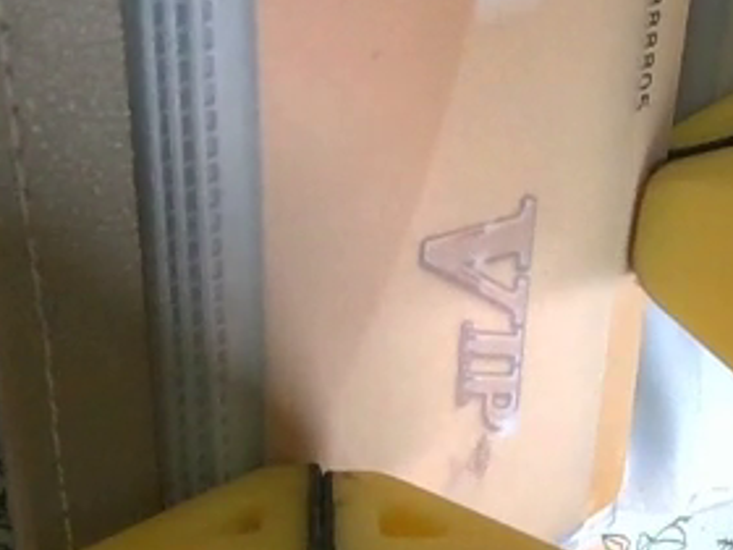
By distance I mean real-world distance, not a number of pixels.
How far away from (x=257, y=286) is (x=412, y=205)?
0.054 feet

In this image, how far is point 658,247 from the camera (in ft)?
0.377

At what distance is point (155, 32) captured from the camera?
6.7 centimetres

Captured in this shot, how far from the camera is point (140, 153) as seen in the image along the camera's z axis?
7.2 cm

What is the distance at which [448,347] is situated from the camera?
10.1 centimetres

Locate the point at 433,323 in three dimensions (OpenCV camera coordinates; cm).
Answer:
(0.6, 0.4, 9.8)

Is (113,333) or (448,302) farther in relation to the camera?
(448,302)

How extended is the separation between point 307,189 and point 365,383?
0.073 feet

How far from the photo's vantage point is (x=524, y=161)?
3.86 inches

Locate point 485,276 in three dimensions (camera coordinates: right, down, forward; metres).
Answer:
(0.011, 0.000, 0.101)

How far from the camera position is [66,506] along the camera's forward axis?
0.082 metres

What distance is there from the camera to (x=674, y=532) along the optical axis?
17.6 cm

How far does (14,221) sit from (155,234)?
1.1cm

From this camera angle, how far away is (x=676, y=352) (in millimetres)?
132

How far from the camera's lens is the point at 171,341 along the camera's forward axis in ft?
0.261

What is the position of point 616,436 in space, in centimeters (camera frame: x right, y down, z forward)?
(3.0, 1.9, 13.1)

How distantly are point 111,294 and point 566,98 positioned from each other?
4.8 centimetres

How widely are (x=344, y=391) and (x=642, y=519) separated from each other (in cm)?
9.0

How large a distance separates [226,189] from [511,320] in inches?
1.61
